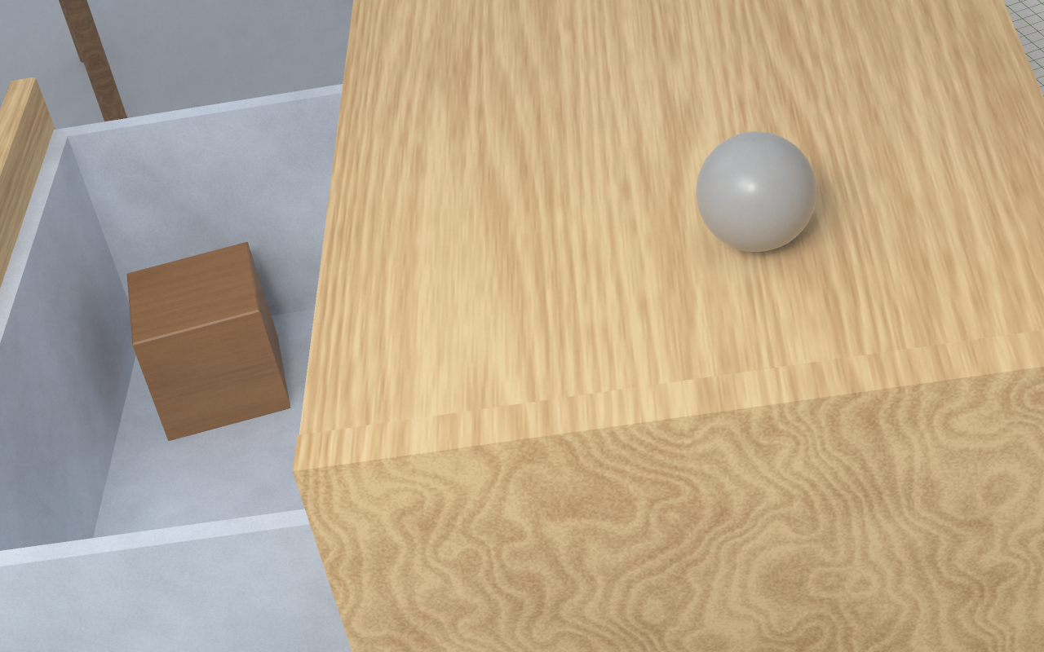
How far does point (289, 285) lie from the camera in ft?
3.17

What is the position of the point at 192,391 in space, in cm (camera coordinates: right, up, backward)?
(-14.8, -2.9, -89.9)

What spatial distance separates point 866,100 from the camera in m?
0.73

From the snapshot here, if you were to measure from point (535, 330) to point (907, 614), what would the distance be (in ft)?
0.51

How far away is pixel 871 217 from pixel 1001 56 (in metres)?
0.11

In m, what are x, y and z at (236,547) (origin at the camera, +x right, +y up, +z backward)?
(-0.097, -0.075, -0.681)

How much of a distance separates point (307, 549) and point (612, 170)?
17.5cm

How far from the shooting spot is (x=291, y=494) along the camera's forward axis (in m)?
0.87

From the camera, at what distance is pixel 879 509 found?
0.64 m

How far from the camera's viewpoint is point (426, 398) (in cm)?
64.1

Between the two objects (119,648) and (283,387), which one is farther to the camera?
(283,387)

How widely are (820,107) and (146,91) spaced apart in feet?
6.83

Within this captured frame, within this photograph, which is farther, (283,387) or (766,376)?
(283,387)

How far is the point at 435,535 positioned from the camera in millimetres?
640

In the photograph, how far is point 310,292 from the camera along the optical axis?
969 millimetres

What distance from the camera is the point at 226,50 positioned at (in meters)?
2.76

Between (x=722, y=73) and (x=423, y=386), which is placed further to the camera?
(x=722, y=73)
